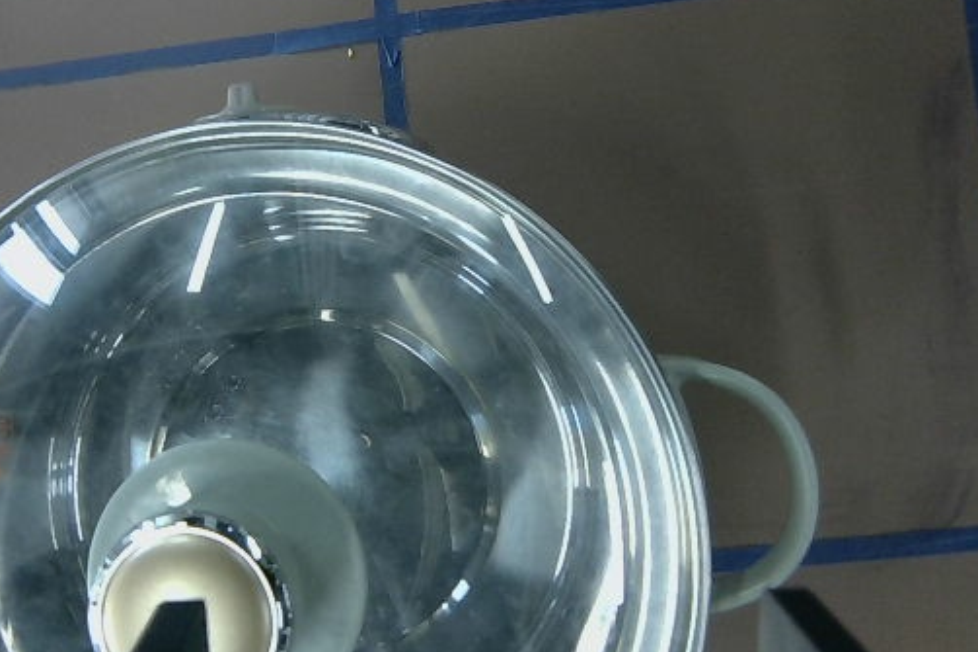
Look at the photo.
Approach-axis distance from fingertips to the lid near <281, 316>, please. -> 169 millimetres
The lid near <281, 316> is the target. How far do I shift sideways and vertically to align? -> 59 millimetres left; 31 millimetres up
